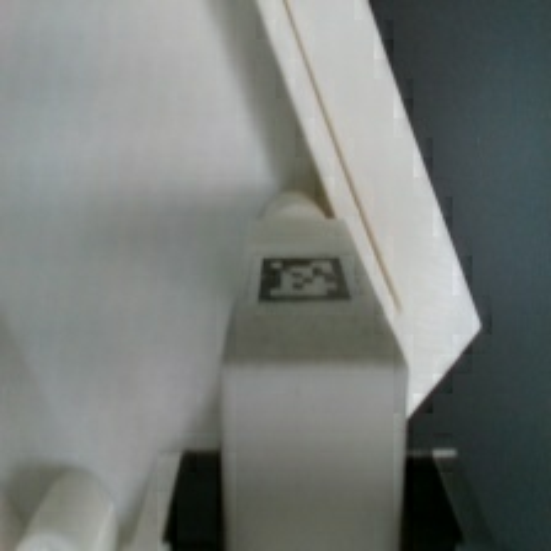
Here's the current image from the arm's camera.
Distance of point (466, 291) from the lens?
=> I'd say 13.2 cm.
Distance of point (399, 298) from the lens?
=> I'd say 13.1 cm.
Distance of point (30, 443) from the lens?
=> I'd say 16.5 cm.
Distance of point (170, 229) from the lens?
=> I'd say 15.4 cm.
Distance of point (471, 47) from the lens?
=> I'd say 14.9 cm.
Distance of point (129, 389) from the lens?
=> I'd say 16.3 cm.
